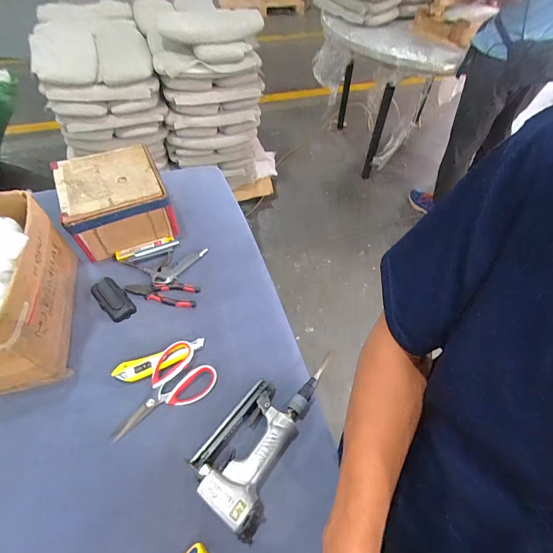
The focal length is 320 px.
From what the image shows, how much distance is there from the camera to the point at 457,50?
1.338 meters

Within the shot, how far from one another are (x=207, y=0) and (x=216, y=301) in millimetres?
1698

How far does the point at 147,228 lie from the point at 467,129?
142.1 centimetres

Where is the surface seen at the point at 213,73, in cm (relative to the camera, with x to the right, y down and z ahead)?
(-25.8, -83.3, 133.0)

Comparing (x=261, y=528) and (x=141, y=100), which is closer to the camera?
(x=261, y=528)

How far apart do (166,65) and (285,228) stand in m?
0.950

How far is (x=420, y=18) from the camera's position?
140.7 centimetres

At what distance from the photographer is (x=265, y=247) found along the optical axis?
178.4 centimetres

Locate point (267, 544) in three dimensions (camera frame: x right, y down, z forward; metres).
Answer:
(-0.013, 0.389, 0.471)

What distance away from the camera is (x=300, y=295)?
1.590 meters

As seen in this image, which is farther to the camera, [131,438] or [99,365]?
[99,365]

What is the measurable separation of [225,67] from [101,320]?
3.781ft

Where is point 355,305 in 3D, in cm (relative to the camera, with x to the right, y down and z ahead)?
(38.1, 13.9, 157.1)

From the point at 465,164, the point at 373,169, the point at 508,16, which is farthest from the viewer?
the point at 373,169

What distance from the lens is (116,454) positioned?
1.726 ft

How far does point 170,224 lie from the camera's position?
2.538ft

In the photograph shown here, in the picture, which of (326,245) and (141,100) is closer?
(141,100)

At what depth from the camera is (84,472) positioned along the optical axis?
509 millimetres

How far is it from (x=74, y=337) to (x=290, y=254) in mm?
1238

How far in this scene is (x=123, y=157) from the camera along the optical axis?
0.785 meters

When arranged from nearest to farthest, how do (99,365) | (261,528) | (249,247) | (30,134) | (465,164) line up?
(261,528) < (99,365) < (249,247) < (465,164) < (30,134)

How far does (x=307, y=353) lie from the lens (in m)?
1.425

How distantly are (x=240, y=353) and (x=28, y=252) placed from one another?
397mm
